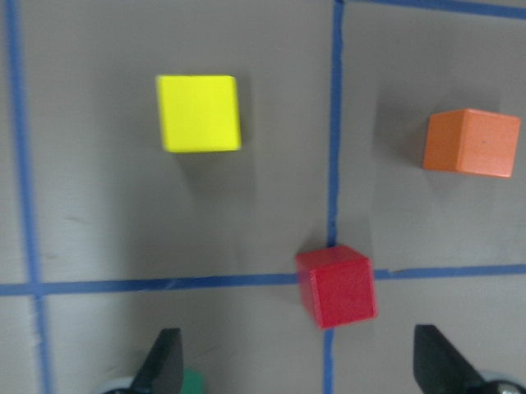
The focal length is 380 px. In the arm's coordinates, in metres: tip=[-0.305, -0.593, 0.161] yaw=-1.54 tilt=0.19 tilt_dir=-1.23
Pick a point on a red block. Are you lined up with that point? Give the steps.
Red block: pixel (337, 277)
Spot straight below the gripper: (247, 256)
Gap right in the picture ≈ 0.062 m
Gap up in the picture ≈ -0.009 m
Picture right, in the arm's axes = (cos(yaw), sin(yaw)) = (cos(-1.54), sin(-1.54)) = (0.031, -1.000)
Picture up, in the arm's axes = (-sin(yaw), cos(yaw)) = (1.000, 0.031)
Move = gap right × picture right + gap up × picture up = 0.062 × (0.031, -1.000) + (-0.009) × (1.000, 0.031) = (-0.007, -0.062) m
Target = tip + move = (-0.305, -0.593) + (-0.007, -0.062) = (-0.312, -0.655) m
Distance to move = √((-0.007)² + (-0.062)²) = 0.062 m
Lined up (within 0.02 m)? 0.062 ≥ 0.02, so no
